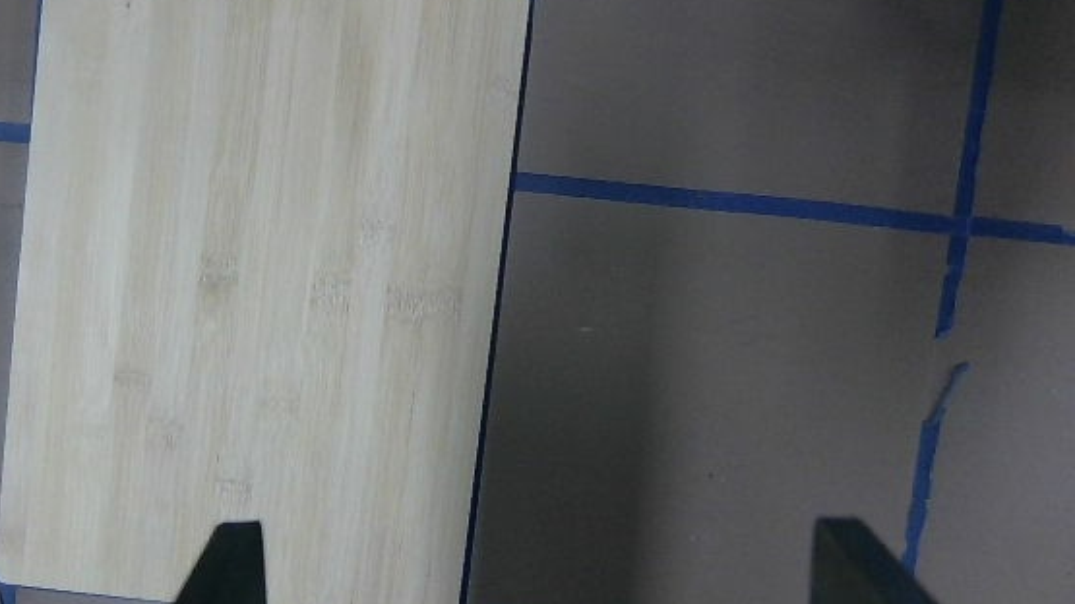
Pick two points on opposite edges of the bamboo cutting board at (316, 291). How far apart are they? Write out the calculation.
Actual size ≈ 24.0 cm
Opposite edges: (22, 259), (490, 310)
Size in pixels = sqrt((490 - 22)^2 + (310 - 259)^2) = 471 px
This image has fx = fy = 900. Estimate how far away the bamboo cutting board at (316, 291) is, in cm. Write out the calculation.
Depth = focal length * actual size / size in pixels = 900 * 24.0 / 471 = 45.9 cm
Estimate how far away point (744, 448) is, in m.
0.478
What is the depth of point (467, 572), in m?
0.483
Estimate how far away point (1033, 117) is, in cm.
46.8
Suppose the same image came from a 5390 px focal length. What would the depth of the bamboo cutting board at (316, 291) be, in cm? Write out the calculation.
Depth = focal length * actual size / size in pixels = 5390 * 24.0 / 471 = 274.6 cm
